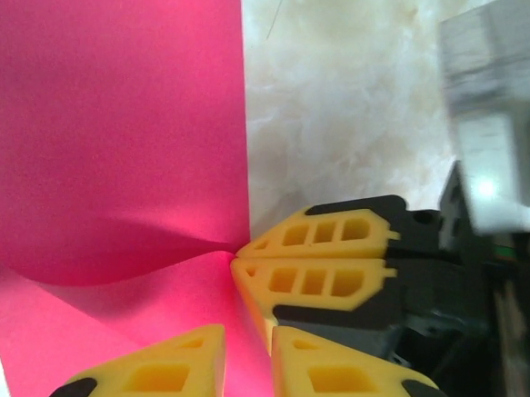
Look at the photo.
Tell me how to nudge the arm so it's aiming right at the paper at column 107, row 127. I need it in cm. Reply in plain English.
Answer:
To line the gripper up with the paper at column 107, row 127, it should move 5 centimeters left and 5 centimeters up.
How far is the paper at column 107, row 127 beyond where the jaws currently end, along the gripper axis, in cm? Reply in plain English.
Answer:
The forward distance from the fingertips along the approach axis to the paper at column 107, row 127 is 4 centimeters.
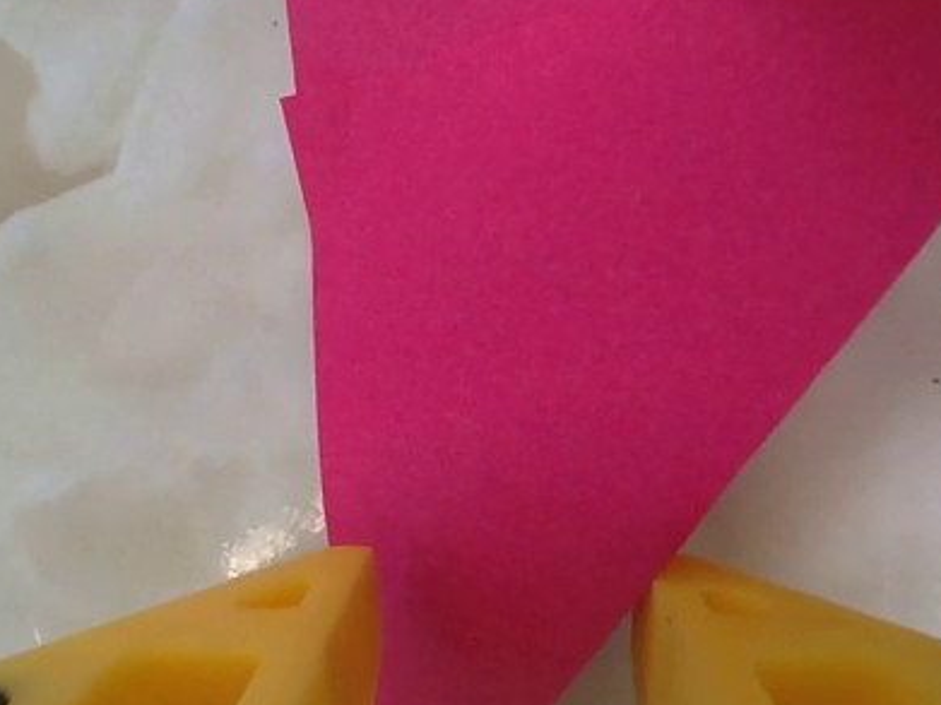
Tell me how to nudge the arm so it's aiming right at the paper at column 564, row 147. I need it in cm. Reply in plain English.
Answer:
To line the gripper up with the paper at column 564, row 147, it should move 1 centimeter right and 4 centimeters up.
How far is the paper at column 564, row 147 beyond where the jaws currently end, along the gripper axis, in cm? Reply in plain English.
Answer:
The forward distance from the fingertips along the approach axis to the paper at column 564, row 147 is 2 centimeters.
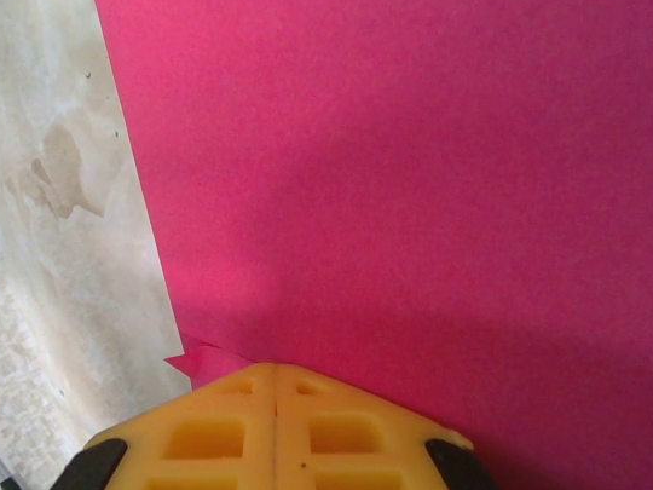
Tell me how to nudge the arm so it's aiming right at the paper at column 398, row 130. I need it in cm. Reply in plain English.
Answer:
To line the gripper up with the paper at column 398, row 130, it should move 1 centimeter right and 6 centimeters up.
